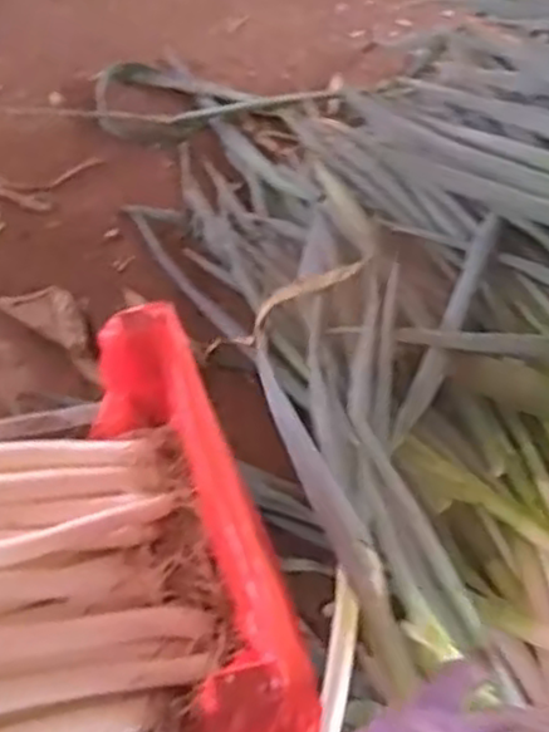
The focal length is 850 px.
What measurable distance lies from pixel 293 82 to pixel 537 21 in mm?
456

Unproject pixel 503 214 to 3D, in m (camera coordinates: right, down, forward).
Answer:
(0.255, -0.171, 0.979)

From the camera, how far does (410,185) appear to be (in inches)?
42.45

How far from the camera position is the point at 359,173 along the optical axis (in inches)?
43.34

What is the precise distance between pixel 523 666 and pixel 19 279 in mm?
742

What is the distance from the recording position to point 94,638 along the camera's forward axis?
589 mm

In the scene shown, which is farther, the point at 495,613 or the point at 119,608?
the point at 495,613

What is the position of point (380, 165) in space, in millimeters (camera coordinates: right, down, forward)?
(135, -260, 1111)

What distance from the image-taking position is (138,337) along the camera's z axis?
61.4 cm

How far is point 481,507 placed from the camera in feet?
2.964

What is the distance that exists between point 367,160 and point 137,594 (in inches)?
27.72

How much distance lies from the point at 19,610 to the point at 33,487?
0.093 meters

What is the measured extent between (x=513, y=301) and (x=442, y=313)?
0.074 meters

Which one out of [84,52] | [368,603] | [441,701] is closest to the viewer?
[441,701]

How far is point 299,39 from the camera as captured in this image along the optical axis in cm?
146.0

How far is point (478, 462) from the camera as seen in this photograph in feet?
2.928

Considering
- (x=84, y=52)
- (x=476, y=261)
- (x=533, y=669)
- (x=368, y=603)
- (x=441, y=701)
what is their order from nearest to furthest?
1. (x=441, y=701)
2. (x=368, y=603)
3. (x=533, y=669)
4. (x=476, y=261)
5. (x=84, y=52)

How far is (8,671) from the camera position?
0.578 meters

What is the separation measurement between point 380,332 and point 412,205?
0.222 m

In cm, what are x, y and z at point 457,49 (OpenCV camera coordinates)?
(23.5, -40.8, 111.5)

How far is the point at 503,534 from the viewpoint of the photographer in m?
0.894

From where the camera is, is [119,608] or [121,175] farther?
[121,175]
